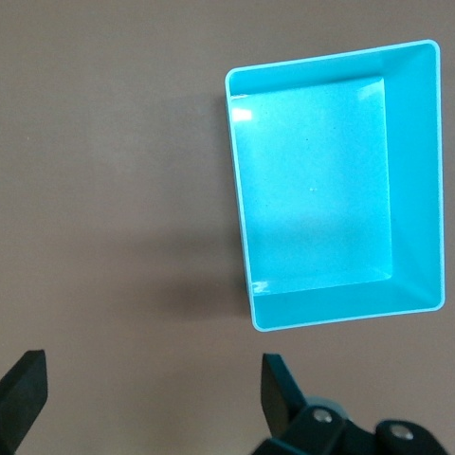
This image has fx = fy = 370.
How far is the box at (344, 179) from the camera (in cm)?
44.6
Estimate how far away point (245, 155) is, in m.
0.528
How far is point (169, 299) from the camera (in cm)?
56.4
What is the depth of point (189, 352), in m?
0.578
